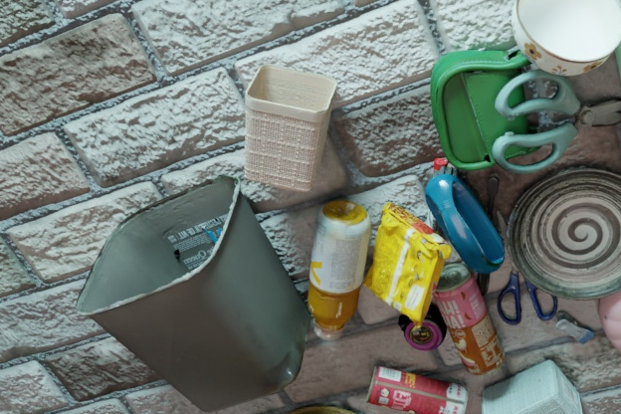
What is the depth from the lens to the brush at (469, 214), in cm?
106.9
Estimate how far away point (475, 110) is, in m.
0.97
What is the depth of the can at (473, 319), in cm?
117.1
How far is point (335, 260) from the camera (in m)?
1.11
